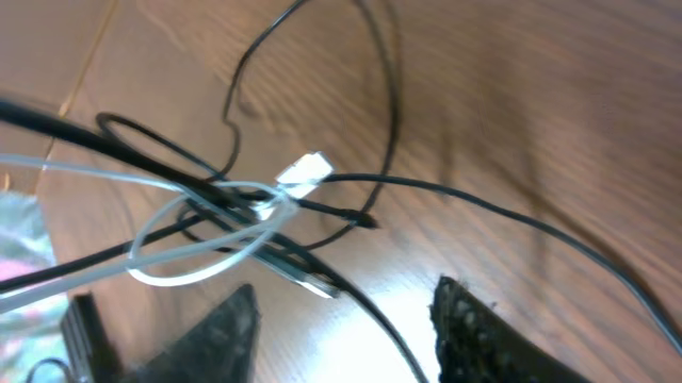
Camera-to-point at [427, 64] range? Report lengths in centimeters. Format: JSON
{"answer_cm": 27}

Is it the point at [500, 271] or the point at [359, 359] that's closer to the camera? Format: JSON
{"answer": "point at [500, 271]"}

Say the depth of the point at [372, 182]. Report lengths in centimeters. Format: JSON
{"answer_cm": 28}

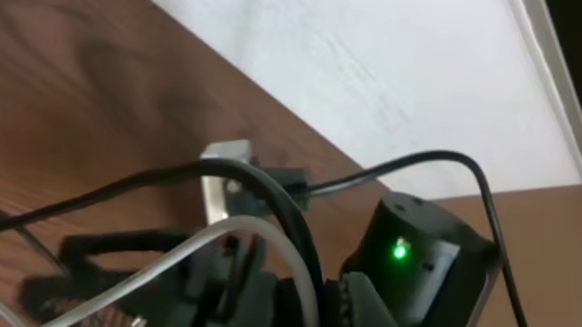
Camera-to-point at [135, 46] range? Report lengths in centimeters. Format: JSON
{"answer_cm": 57}

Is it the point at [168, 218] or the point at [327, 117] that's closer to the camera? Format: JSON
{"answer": "point at [168, 218]"}

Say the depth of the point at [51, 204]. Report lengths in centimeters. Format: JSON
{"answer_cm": 47}

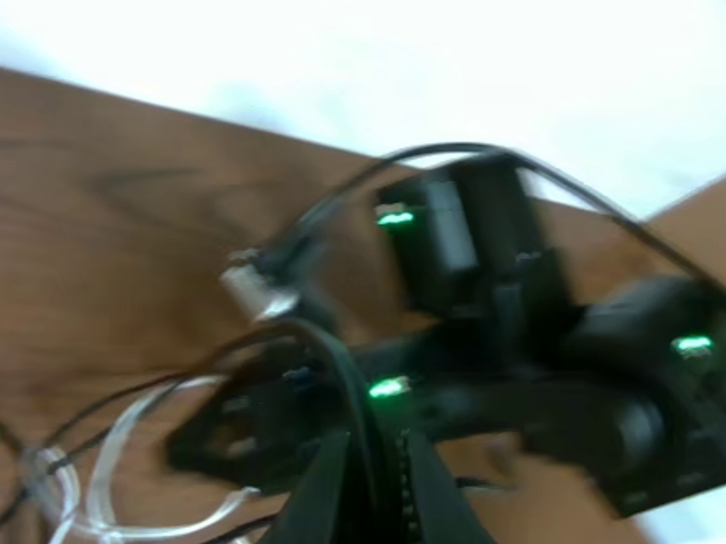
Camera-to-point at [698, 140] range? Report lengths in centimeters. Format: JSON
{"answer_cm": 74}

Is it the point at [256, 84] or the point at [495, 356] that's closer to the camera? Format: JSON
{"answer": "point at [495, 356]"}

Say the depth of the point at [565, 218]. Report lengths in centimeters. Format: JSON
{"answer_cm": 85}

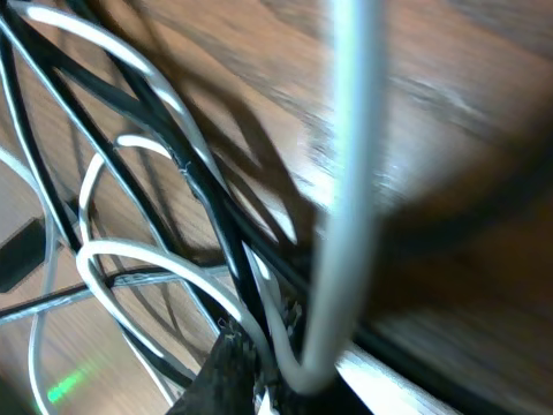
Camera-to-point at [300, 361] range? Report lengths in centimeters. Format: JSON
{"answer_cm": 7}

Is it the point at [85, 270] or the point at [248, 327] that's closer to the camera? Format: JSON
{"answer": "point at [248, 327]"}

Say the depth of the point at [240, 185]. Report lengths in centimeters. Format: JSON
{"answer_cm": 9}

